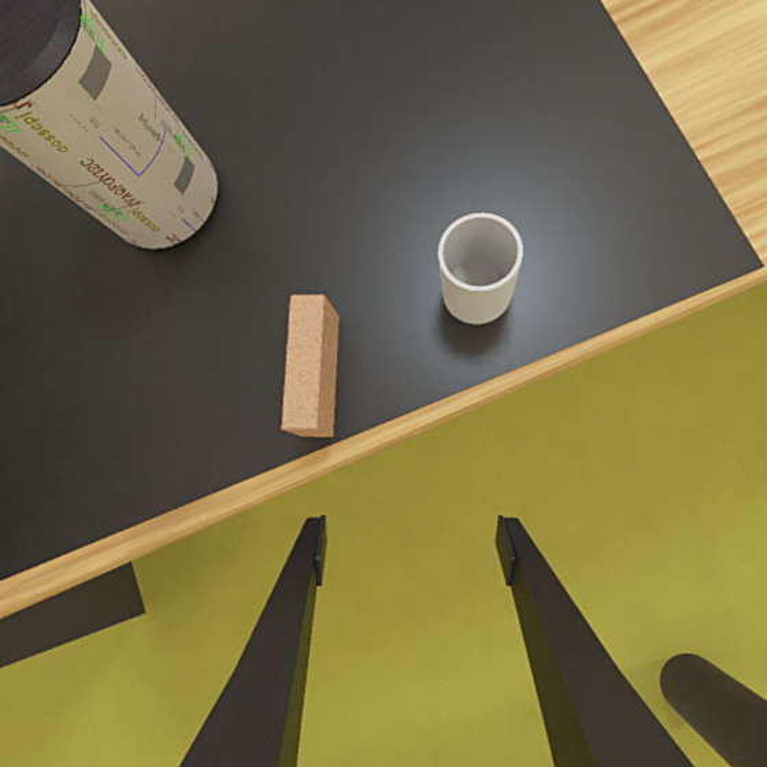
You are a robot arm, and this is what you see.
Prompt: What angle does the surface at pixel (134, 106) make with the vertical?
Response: 0°

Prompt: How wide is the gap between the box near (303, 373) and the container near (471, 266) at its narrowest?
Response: 5 cm

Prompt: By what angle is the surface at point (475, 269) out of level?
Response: 1°

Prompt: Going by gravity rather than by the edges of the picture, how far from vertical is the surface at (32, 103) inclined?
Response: 0°

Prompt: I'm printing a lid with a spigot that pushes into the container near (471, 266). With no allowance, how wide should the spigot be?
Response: 3 cm

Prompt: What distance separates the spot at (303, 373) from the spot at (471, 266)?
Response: 10 cm

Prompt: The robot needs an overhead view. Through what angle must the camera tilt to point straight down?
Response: 14°

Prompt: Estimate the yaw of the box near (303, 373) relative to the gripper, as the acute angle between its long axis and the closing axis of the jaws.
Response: 88°

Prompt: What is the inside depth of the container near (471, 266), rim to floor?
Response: 4 cm

